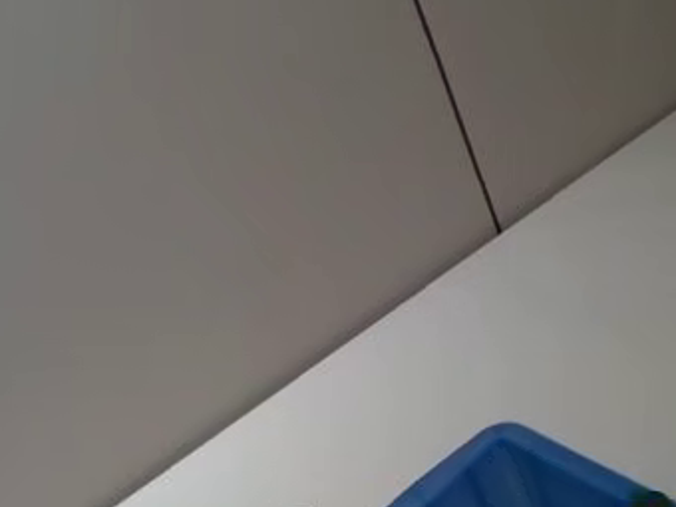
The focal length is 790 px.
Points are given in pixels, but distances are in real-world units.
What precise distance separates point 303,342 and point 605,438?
0.244m

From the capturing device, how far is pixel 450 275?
1.975 feet

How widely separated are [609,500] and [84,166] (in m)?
0.348

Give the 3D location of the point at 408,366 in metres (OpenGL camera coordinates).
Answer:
(0.047, -0.074, -0.513)

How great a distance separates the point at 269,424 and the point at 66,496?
0.129 meters

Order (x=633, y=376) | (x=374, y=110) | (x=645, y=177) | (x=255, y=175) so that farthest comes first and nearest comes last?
(x=645, y=177) → (x=374, y=110) → (x=255, y=175) → (x=633, y=376)

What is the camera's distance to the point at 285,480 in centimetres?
46.2

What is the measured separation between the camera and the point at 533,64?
0.631 metres

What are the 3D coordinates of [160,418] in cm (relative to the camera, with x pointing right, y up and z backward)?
(-11.5, -10.8, -52.4)

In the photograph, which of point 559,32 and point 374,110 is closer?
point 374,110

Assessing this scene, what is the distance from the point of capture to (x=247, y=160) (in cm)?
52.5

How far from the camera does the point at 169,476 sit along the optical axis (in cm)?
50.8

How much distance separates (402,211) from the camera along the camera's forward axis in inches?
23.30

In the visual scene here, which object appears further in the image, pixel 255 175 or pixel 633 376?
pixel 255 175

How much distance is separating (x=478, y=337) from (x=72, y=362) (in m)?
0.252

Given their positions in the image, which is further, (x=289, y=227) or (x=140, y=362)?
(x=289, y=227)

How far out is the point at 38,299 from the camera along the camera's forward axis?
47.5cm

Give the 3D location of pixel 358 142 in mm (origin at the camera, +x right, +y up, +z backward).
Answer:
(16, 79, -563)

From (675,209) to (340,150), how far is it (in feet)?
0.816

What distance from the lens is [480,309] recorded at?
1.775ft

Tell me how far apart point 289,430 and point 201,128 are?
7.81 inches

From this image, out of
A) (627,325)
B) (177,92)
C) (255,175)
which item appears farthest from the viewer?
(255,175)

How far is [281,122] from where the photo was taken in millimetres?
532
